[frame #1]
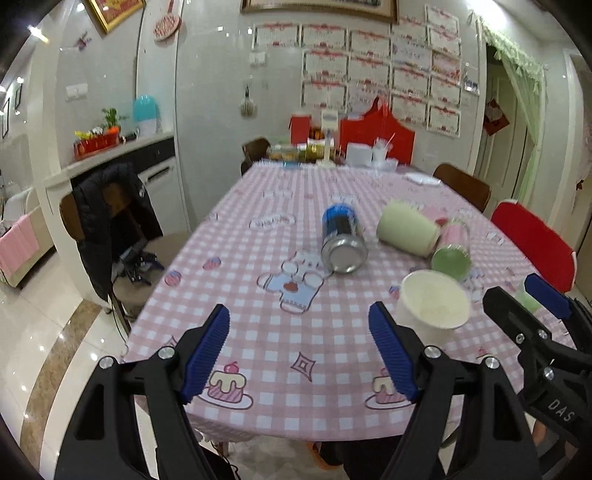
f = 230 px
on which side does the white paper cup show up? right
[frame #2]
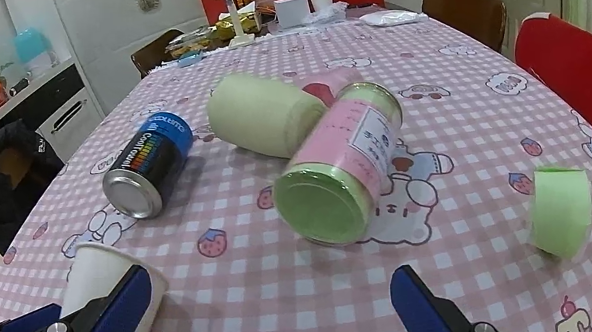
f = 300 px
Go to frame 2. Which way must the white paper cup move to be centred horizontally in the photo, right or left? right
